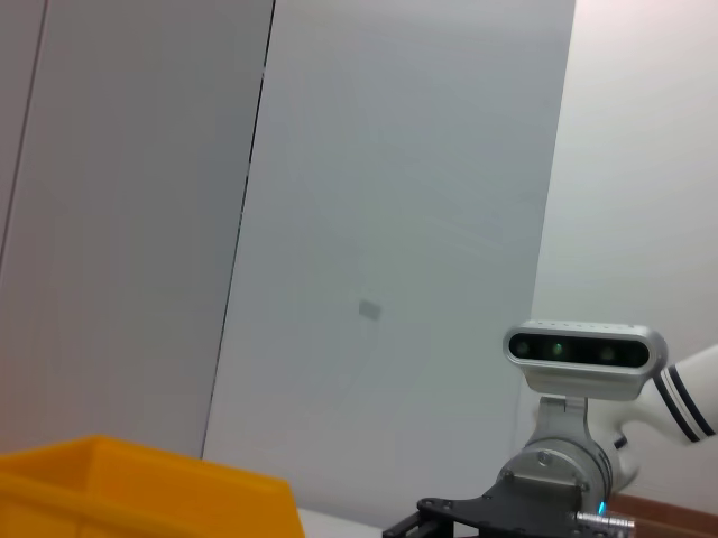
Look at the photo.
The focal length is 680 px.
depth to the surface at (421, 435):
2.8 feet
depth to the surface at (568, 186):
7.0 feet
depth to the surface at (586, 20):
7.0 feet
